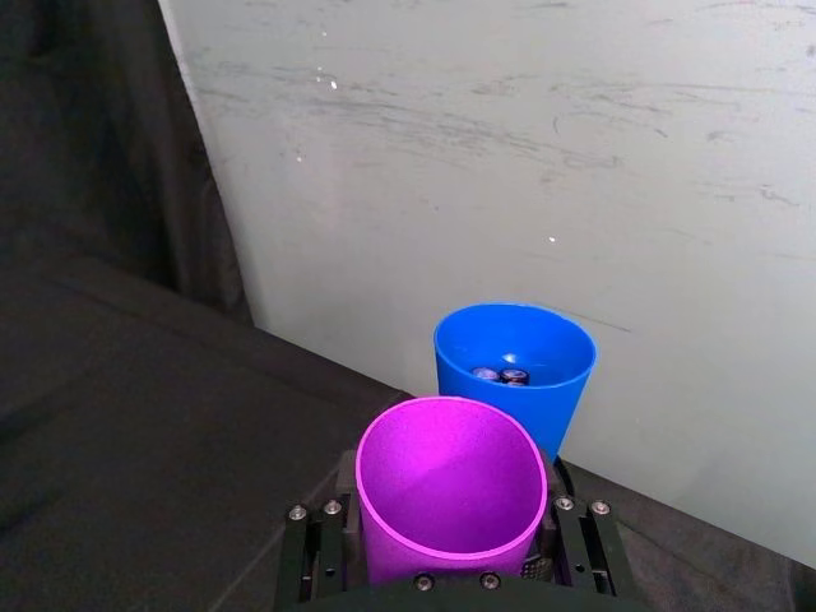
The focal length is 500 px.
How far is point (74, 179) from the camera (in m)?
0.666
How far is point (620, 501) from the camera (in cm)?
34.0
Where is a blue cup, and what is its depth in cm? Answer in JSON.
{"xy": [497, 337], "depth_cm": 22.7}
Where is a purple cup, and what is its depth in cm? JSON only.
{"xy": [451, 478], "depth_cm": 16.6}
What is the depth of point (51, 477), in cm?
36.2
